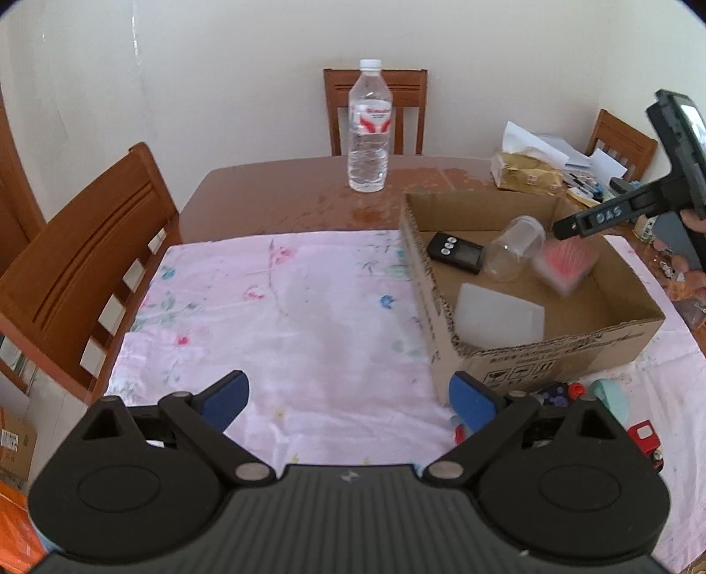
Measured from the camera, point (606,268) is 0.312 meters away.
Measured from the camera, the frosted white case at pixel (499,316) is 0.258 meters away.
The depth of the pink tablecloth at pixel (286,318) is 0.327 meters.
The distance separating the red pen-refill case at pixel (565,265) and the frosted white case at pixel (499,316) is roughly 0.136 meters.
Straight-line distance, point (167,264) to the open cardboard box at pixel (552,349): 0.448 meters.
